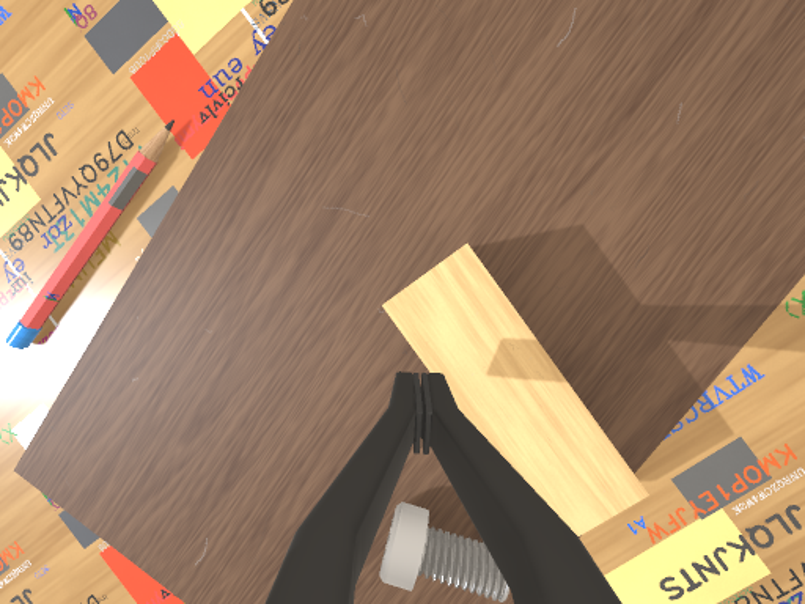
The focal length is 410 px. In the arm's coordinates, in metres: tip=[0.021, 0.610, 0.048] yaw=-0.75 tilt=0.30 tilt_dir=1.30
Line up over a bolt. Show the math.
Bolt: pixel (437, 557)
Spot straight below the gripper: (428, 349)
Gap right in the picture ≈ 0.009 m
Gap up in the picture ≈ -0.082 m
Picture right, in the arm's axes = (cos(yaw), sin(yaw)) = (cos(-0.75), sin(-0.75)) = (0.732, -0.682)
Picture up, in the arm's axes = (-sin(yaw), cos(yaw)) = (0.682, 0.732)
Move = gap right × picture right + gap up × picture up = 0.009 × (0.732, -0.682) + (-0.082) × (0.682, 0.732) = (-0.049, -0.066) m
Goal = tip + move = (0.021, 0.610) + (-0.049, -0.066) = (-0.028, 0.544) m
Length of the move = √((-0.049)² + (-0.066)²) = 0.082 m
Lined up before the move (within 0.02 m)? 0.082 ≥ 0.02, so no
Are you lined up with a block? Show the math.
Block: pixel (513, 390)
Spot straight below the gripper: (428, 349)
Gap right in the picture ≈ 0.032 m
Gap up in the picture ≈ -0.005 m
Picture right, in the arm's axes = (cos(yaw), sin(yaw)) = (cos(-0.75), sin(-0.75)) = (0.732, -0.682)
Picture up, in the arm's axes = (-sin(yaw), cos(yaw)) = (0.682, 0.732)
Move = gap right × picture right + gap up × picture up = 0.032 × (0.732, -0.682) + (-0.005) × (0.682, 0.732) = (0.020, -0.025) m
Goal = tip + move = (0.021, 0.610) + (0.020, -0.025) = (0.041, 0.585) m
Length of the move = √(0.020² + (-0.025)²) = 0.032 m
Lined up (within 0.02 m)? 0.032 ≥ 0.02, so no
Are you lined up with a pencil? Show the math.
Pencil: pixel (88, 241)
Spot straight below the gripper: (428, 349)
Gap right in the picture ≈ -0.160 m
Gap up in the picture ≈ 0.041 m
Picture right, in the arm's axes = (cos(yaw), sin(yaw)) = (cos(-0.75), sin(-0.75)) = (0.732, -0.682)
Picture up, in the arm's axes = (-sin(yaw), cos(yaw)) = (0.682, 0.732)
Move = gap right × picture right + gap up × picture up = -0.160 × (0.732, -0.682) + 0.041 × (0.682, 0.732) = (-0.089, 0.139) m
Goal = tip + move = (0.021, 0.610) + (-0.089, 0.139) = (-0.068, 0.749) m
Length of the move = √((-0.089)² + 0.139²) = 0.165 m
Lined up (within 0.02 m)? 0.165 ≥ 0.02, so no
